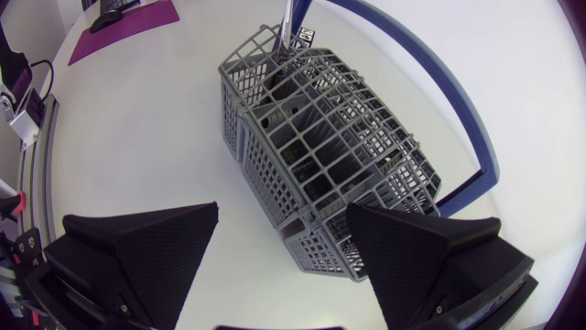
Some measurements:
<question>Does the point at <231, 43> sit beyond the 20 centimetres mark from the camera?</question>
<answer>Yes</answer>
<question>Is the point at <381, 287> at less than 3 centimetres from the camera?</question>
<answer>No</answer>
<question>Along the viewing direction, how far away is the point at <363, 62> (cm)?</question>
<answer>Around 48.4 centimetres</answer>
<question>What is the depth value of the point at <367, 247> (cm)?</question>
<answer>Around 8.7 centimetres</answer>
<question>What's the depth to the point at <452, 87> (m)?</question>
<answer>Around 0.079 metres</answer>
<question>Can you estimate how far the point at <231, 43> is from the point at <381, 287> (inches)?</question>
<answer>Around 18.6 inches</answer>
